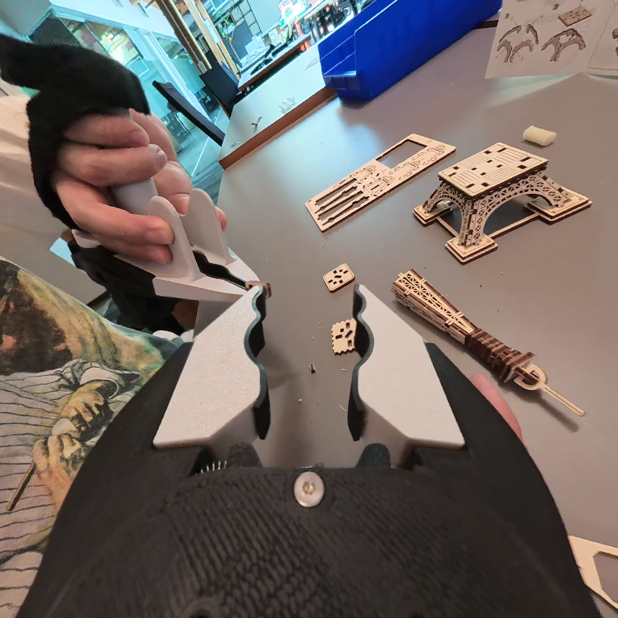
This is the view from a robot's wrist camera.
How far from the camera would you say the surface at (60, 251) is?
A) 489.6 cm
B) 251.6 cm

B

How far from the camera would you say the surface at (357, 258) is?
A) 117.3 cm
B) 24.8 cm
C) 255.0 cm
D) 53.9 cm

B

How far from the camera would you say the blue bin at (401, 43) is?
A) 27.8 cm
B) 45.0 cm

B

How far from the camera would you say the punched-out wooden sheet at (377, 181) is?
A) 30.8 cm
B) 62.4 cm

A

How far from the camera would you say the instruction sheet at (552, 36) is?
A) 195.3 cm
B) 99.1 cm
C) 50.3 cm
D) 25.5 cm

D

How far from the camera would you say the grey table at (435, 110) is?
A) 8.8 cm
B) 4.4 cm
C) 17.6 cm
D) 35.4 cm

D

